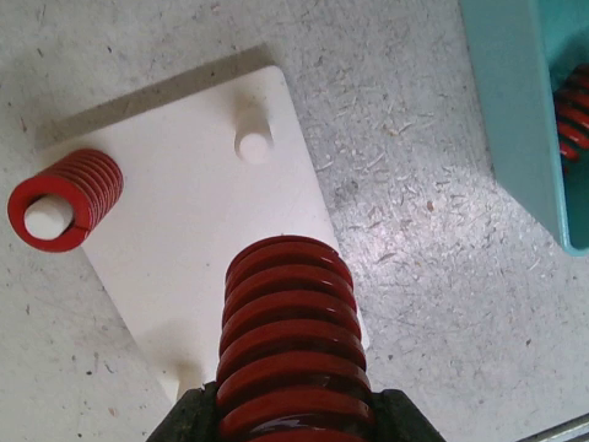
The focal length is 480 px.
From the image, the width of the small spring at (86, 179) is estimated at 0.026m.
Of the blue bin and the small spring at (86, 179), nearest the camera position is the small spring.
